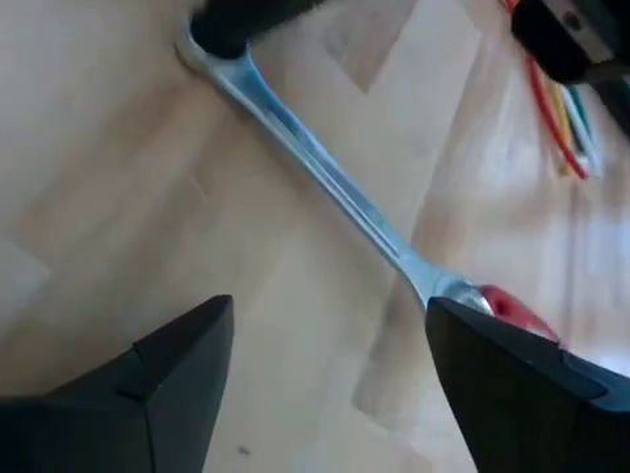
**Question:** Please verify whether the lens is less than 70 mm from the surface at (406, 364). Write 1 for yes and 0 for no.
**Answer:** 0

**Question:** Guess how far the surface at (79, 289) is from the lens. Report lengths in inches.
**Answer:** 3.7 in

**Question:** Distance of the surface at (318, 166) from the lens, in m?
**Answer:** 0.146 m

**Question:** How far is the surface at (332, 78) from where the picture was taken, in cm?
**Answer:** 16.5 cm

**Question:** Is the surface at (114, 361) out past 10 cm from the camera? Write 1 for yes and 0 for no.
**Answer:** 0

